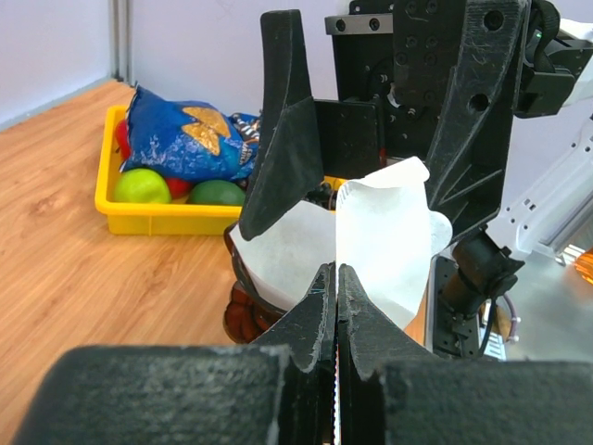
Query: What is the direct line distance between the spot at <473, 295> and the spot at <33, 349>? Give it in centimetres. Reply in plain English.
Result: ~54.6 centimetres
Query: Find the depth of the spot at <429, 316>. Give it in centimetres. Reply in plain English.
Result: 59.1 centimetres.
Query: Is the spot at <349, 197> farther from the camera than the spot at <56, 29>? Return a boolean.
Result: False
